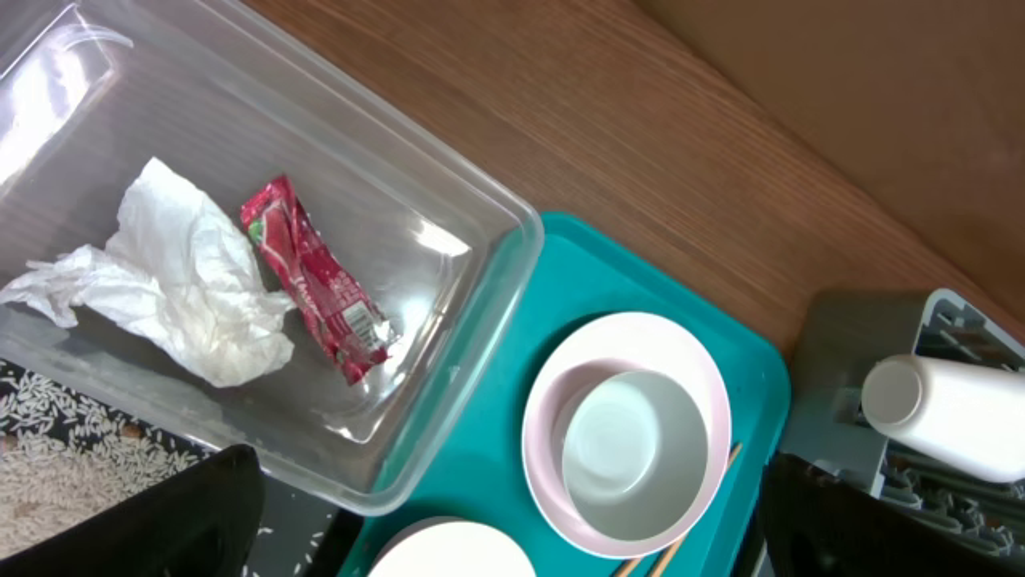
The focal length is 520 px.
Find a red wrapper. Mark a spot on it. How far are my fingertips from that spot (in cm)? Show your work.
Where the fingertips would meet: pixel (509, 474), depth ≈ 9.5 cm
Red wrapper: pixel (346, 322), depth ≈ 33.9 cm
Forward = object depth - fingertip depth = 33.9 - 9.5 = 24.4 cm
Right of the fingertips ≈ -10.8 cm
Down from the fingertips ≈ -1.2 cm
Total distance = √(forward² + right² + down²) = √(24.4² + (-10.8)² + (-1.2)²) = 26.7 cm
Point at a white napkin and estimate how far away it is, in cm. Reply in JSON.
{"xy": [172, 282], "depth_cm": 28.6}
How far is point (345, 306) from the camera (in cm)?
34.0
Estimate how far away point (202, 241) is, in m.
0.30
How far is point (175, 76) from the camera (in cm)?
32.6
